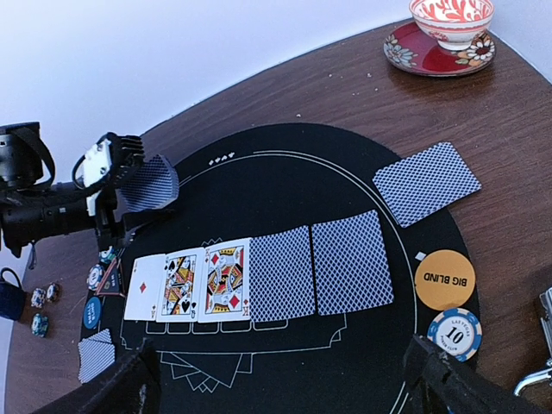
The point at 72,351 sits 32.9 centimetres from the camera.
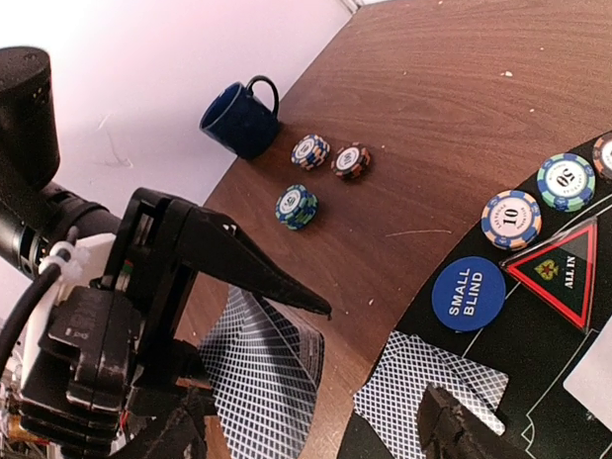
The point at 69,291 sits 7.9 centimetres from the camera.
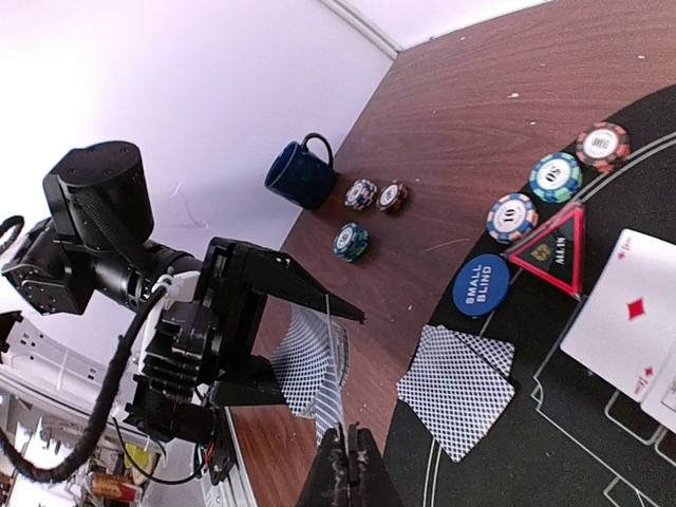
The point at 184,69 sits 53.8 centimetres from the camera.
